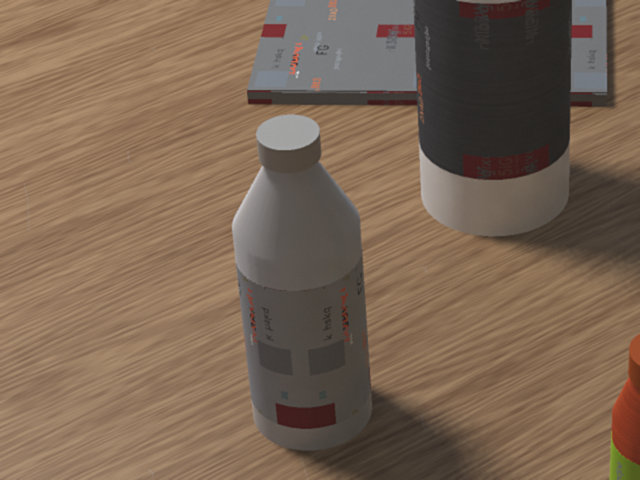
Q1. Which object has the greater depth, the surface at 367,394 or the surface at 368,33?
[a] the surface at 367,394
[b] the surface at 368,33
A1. b

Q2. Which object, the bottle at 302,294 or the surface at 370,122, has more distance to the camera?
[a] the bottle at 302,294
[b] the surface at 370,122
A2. b

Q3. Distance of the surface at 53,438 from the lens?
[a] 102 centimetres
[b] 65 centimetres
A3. a

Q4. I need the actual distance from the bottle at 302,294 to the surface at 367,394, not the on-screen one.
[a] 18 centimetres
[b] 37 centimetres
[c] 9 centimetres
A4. c

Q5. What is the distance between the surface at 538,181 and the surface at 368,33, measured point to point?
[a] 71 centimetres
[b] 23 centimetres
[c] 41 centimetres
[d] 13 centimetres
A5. b

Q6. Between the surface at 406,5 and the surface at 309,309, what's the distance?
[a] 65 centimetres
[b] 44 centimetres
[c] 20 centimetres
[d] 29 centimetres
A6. b

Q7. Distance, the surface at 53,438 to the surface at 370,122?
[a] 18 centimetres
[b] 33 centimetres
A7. b

